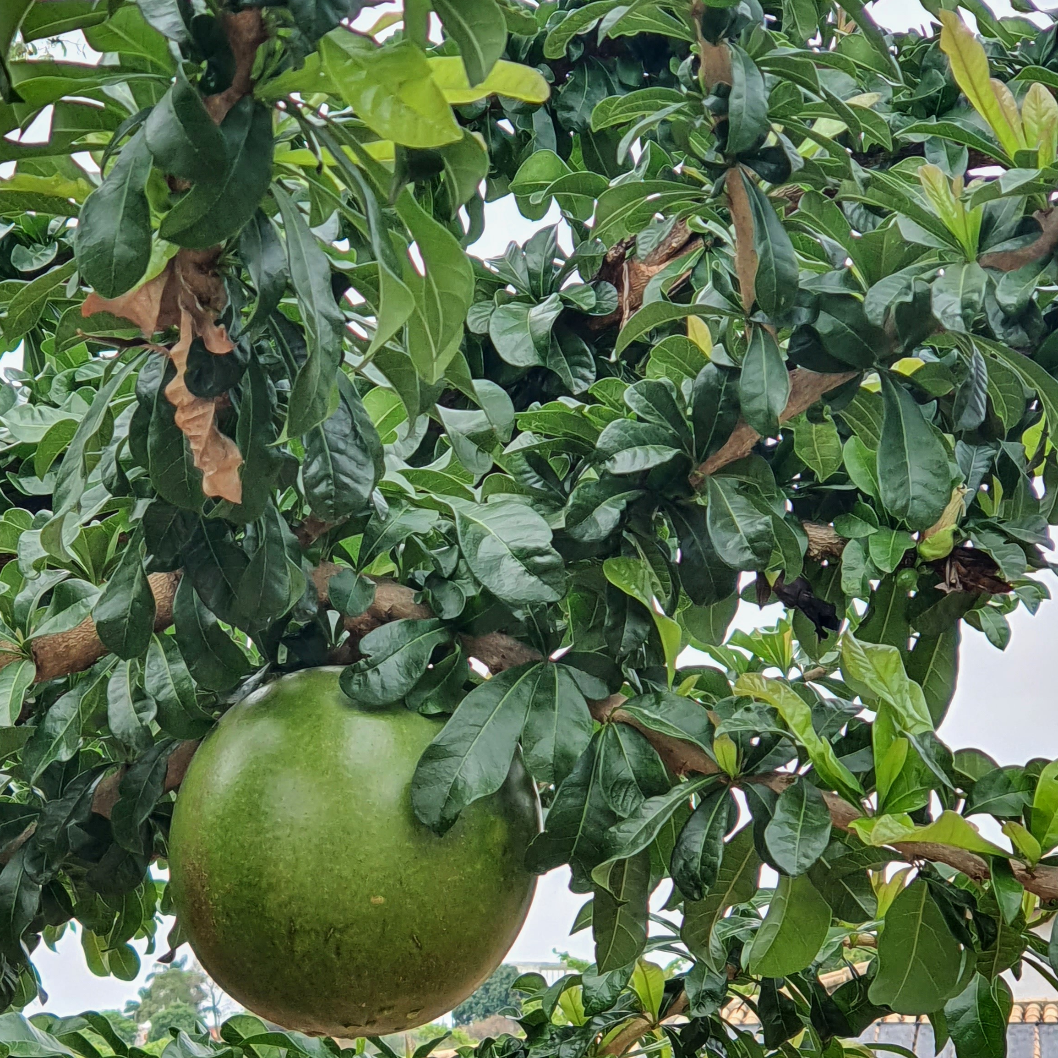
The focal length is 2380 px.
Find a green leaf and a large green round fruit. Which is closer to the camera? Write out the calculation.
Green leaf: pixel (316, 322), depth ≈ 123.3 cm
Large green round fruit: pixel (341, 864), depth ≈ 147.6 cm
Compare the depths: 123.3 < 147.6
Answer: green leaf
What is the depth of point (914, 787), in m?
1.433
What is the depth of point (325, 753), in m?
1.499
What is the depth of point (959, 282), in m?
1.449
